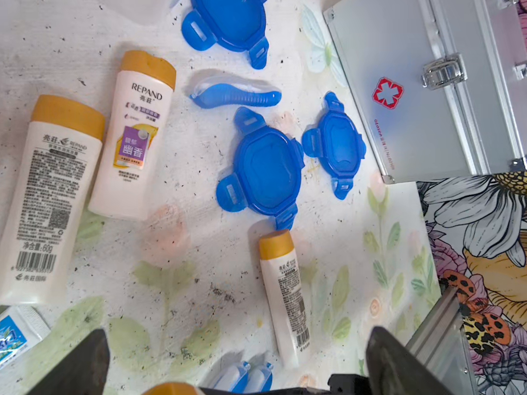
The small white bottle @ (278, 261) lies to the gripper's right.
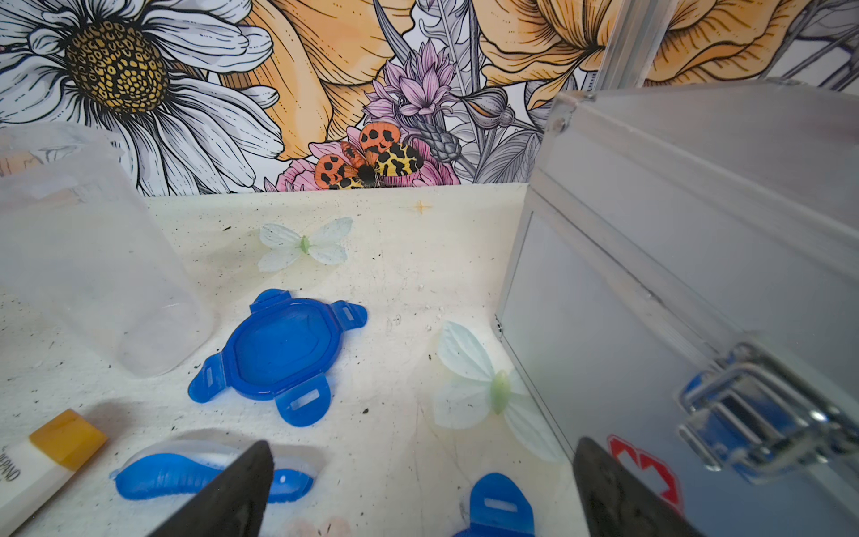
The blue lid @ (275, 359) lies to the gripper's left.
